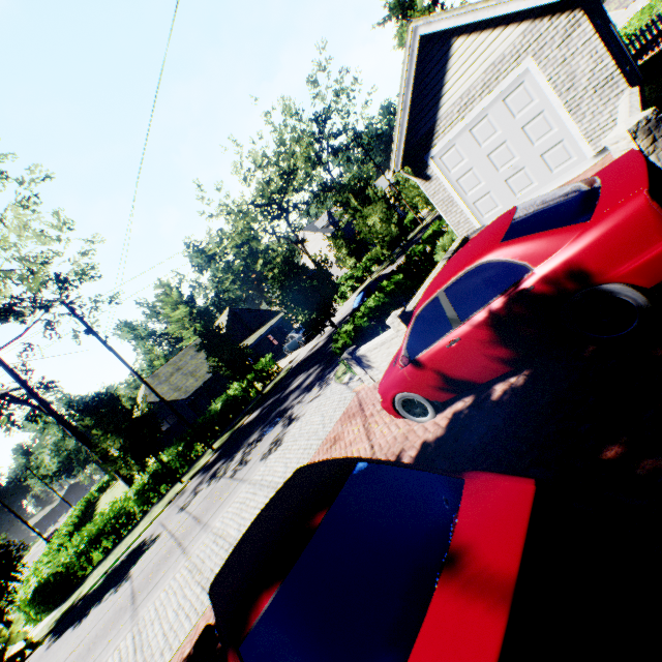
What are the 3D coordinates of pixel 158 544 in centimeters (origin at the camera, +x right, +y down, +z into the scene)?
(-700, 868, 1345)

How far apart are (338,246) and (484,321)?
30.3 metres

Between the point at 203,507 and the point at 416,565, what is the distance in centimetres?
1413

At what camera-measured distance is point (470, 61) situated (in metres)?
8.88

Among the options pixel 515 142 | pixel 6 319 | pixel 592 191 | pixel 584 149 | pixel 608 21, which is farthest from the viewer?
pixel 6 319

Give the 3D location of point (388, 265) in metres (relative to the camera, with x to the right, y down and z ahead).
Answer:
(5.91, -6.77, 34.09)

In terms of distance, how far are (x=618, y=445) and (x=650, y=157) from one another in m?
4.43

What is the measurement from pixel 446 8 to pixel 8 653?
134ft

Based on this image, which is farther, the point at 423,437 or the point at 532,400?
the point at 423,437

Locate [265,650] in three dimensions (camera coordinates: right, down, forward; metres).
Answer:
(-0.34, 1.65, 1.71)

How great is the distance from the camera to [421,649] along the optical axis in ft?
4.47

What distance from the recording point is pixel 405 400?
557 cm

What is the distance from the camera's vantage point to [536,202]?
13.0 feet

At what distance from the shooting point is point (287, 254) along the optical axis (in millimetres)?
14359

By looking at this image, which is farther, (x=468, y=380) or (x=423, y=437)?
(x=423, y=437)

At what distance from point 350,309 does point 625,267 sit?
82.1 feet

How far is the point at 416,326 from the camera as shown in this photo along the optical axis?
481 cm

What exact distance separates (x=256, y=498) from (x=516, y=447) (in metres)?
8.86

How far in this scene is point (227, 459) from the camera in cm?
1669

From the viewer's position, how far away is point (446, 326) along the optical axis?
4418 millimetres

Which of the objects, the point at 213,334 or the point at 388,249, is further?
the point at 213,334

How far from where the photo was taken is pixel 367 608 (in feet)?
5.22

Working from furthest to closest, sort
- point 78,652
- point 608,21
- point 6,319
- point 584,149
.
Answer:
point 6,319, point 608,21, point 78,652, point 584,149
